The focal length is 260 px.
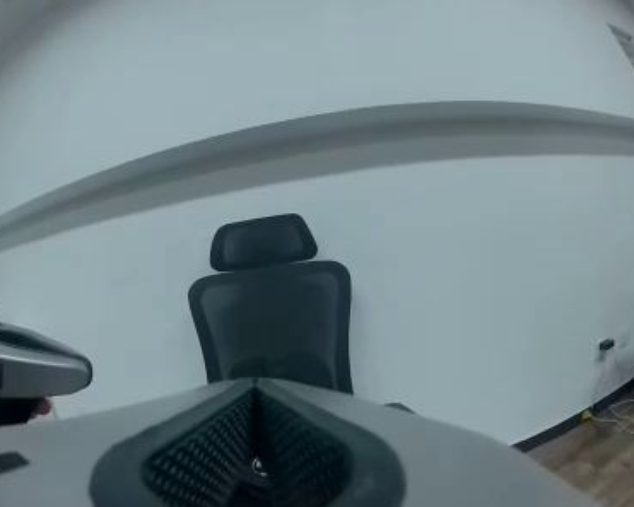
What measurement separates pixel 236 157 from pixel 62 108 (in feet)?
2.90

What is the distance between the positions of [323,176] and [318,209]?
0.12 metres

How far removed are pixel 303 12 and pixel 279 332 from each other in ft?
3.82

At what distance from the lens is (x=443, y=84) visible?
770mm

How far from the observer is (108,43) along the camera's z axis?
71.7 cm

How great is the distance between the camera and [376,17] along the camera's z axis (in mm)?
783

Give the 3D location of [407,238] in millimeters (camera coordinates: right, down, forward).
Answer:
(311, -51, 887)

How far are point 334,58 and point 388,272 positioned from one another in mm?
748

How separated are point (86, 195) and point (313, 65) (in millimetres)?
1110

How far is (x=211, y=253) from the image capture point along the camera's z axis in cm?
76.4

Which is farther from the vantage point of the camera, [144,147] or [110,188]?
[110,188]

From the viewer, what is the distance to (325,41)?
2.519ft

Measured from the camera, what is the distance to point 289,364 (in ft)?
2.45

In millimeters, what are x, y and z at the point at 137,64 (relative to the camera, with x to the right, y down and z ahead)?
(-686, -778, 727)

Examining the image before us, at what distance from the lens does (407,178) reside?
2.965 ft

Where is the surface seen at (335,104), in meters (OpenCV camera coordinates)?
(0.073, -0.466, 0.756)

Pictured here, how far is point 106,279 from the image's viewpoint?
0.84 metres

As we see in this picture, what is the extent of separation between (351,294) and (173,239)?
66.6cm

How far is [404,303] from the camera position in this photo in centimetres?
87.0
